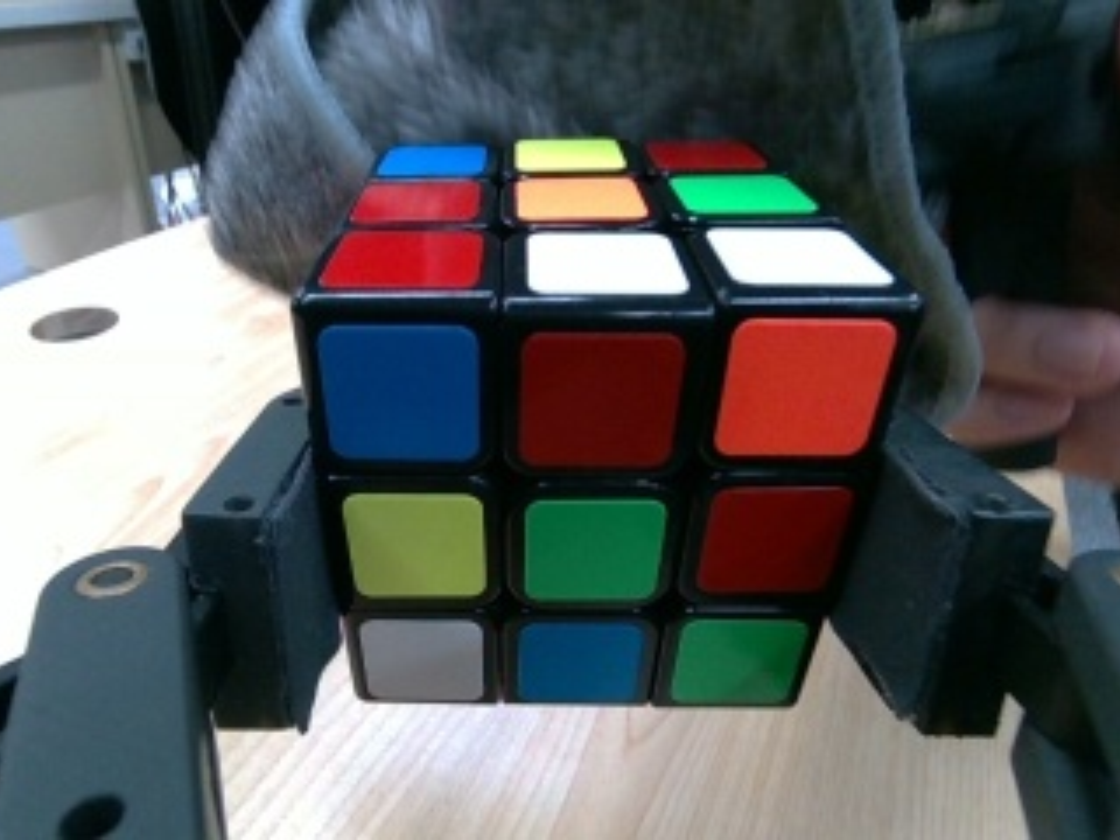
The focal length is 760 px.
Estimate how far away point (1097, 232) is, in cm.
16.5
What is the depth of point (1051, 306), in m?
0.164
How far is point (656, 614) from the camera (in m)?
0.092
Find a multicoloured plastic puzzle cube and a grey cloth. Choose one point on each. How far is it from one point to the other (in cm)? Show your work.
Multicoloured plastic puzzle cube: pixel (607, 330), depth ~ 7.2 cm
Grey cloth: pixel (736, 57), depth ~ 12.2 cm
Offset across the image ~ 5.8 cm
Depth offset = 12.2 - 7.2 = 5.0 cm
Straight-line distance = sqrt(offset across the image**2 + depth offset**2) = sqrt(5.8**2 + 5.0**2) = 7.7 cm
